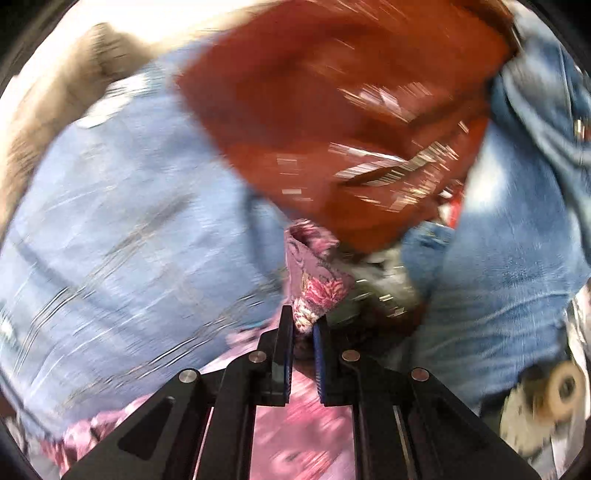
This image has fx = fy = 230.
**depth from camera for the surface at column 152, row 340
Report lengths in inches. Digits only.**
9.4

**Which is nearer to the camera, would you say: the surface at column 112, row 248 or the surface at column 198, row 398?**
surface at column 198, row 398

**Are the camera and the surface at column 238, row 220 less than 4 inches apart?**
No

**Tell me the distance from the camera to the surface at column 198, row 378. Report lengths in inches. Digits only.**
2.7

